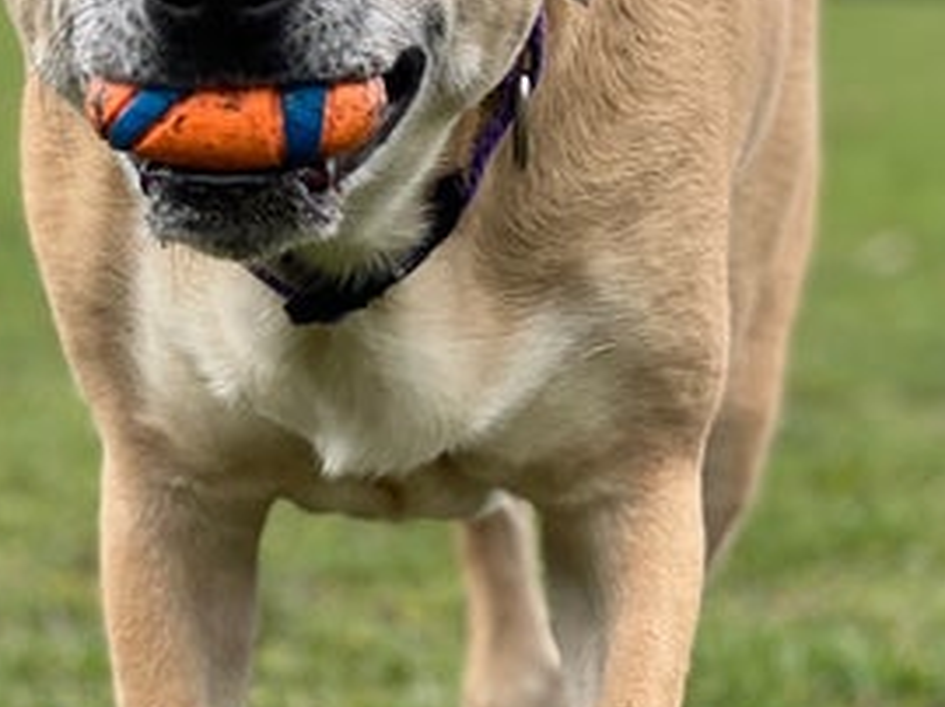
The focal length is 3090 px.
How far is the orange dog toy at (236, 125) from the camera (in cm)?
274.6
